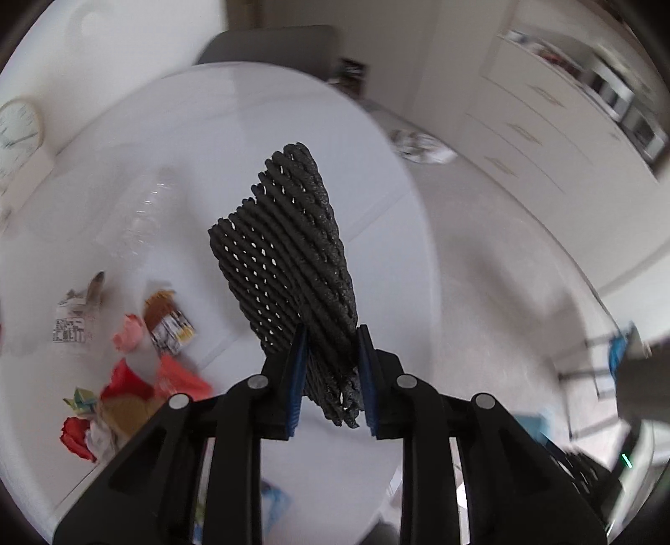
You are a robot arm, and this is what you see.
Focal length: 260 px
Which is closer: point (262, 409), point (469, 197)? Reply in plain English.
It looks like point (262, 409) is nearer.
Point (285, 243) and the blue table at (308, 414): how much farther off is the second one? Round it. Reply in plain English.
The camera can't see the blue table from here.
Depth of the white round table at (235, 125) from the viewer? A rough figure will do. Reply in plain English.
The depth is 317 mm.
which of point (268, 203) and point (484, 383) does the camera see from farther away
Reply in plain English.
The more distant is point (484, 383).
